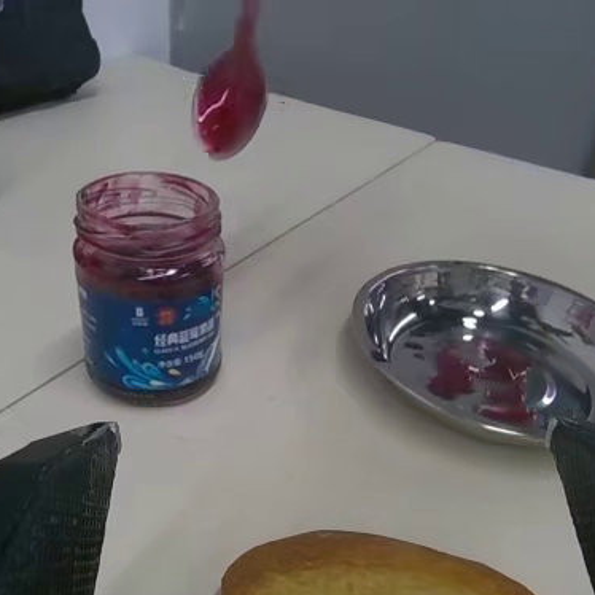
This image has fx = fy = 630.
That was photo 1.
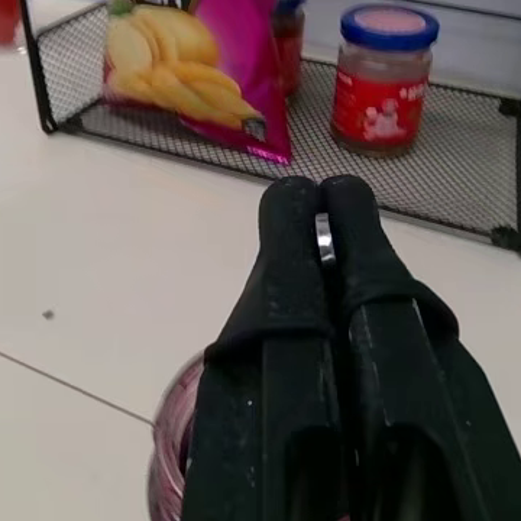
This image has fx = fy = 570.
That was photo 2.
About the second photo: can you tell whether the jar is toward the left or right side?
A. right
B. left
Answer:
A
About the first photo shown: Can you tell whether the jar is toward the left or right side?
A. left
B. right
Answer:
A
